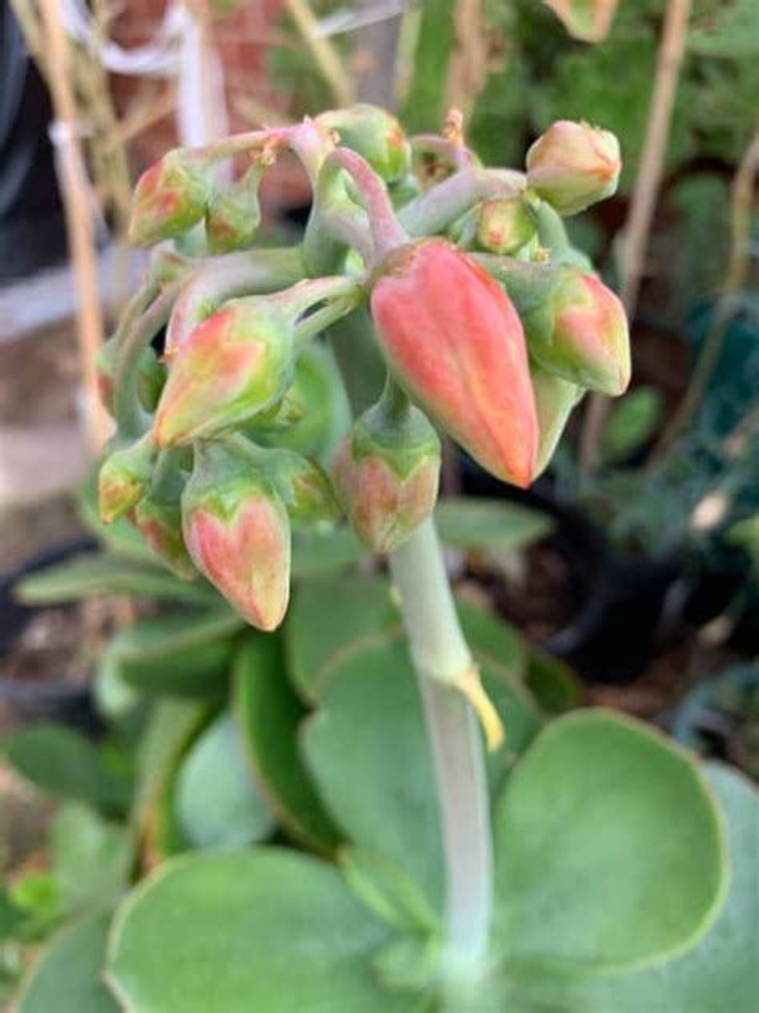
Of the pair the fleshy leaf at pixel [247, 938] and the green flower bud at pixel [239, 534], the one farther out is the fleshy leaf.
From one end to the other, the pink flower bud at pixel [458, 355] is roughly three centimetres.
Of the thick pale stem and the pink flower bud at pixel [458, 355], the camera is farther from the thick pale stem.
